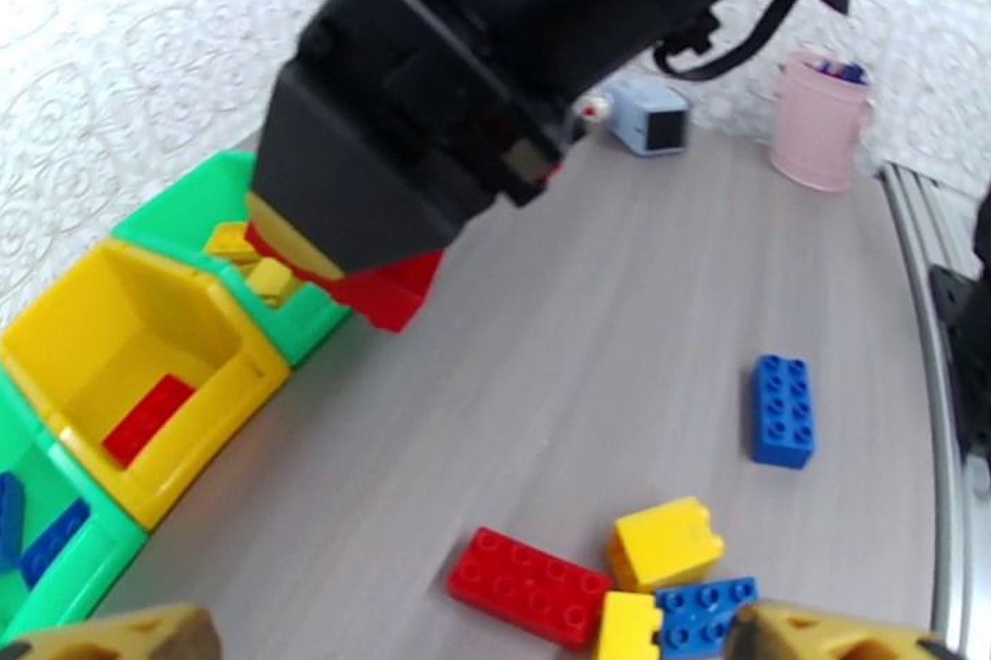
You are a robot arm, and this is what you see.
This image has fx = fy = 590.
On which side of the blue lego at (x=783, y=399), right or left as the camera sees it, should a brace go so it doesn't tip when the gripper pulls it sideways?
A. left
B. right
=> A
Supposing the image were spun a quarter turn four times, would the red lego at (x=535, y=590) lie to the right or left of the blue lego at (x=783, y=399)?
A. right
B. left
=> B
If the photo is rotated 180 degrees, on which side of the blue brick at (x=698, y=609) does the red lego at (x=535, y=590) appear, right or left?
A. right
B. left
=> A
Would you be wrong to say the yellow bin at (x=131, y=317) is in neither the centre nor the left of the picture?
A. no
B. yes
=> B
